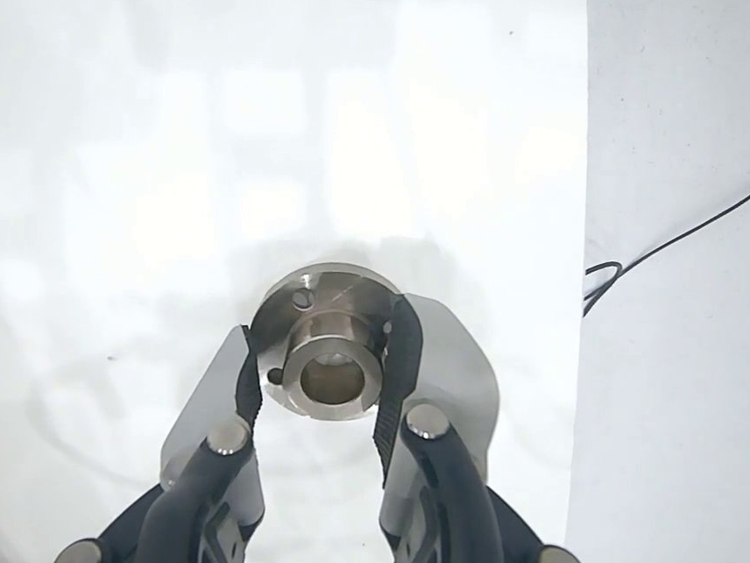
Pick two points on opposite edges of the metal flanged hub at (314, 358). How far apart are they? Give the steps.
Actual size ≈ 4.2 cm
Endpoints: (305, 414), (332, 263)
Apparent size = √((332 - 305)² + (414 - 263)²) = 153 px
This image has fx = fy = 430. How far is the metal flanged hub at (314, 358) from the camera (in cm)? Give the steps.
Distance = focal length · actual size / apparent size = 430 · 4.2 / 153 = 11.8 cm
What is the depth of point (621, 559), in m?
0.998
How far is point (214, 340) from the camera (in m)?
0.148
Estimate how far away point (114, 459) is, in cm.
17.6
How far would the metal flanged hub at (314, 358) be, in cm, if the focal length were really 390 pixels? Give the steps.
Distance = focal length · actual size / apparent size = 390 · 4.2 / 153 = 10.7 cm
